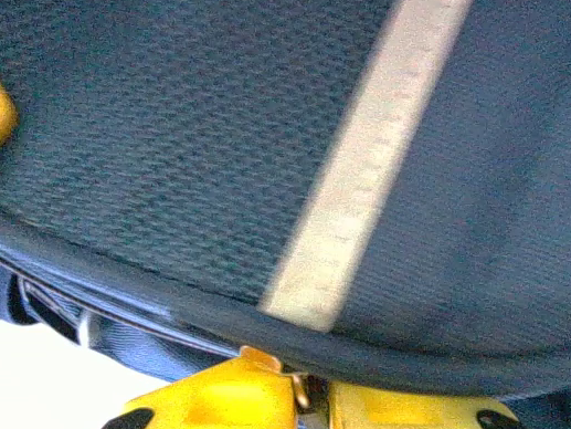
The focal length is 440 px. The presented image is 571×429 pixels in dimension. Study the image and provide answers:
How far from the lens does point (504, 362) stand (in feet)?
0.221

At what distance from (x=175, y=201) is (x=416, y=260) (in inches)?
1.62

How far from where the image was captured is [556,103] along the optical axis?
0.077 meters

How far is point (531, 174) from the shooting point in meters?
0.075

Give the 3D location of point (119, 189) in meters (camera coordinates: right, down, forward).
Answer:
(-0.027, -0.004, 0.073)

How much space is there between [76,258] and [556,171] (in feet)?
0.276

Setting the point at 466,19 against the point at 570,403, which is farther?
the point at 570,403

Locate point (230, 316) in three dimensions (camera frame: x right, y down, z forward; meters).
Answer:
(-0.009, 0.016, 0.068)

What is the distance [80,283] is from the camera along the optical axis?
7.4 cm

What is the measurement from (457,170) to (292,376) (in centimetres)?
4.5

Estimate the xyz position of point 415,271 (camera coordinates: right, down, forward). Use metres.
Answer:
(0.021, 0.009, 0.070)

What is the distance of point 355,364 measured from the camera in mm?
66

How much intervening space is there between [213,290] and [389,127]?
1.57 inches

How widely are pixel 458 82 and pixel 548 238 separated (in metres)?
0.032

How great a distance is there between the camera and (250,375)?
0.075 meters

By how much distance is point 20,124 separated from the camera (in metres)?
0.075

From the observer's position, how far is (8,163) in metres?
0.074

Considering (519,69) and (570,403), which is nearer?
(519,69)

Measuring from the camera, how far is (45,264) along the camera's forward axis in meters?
0.072

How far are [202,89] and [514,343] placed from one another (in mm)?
68
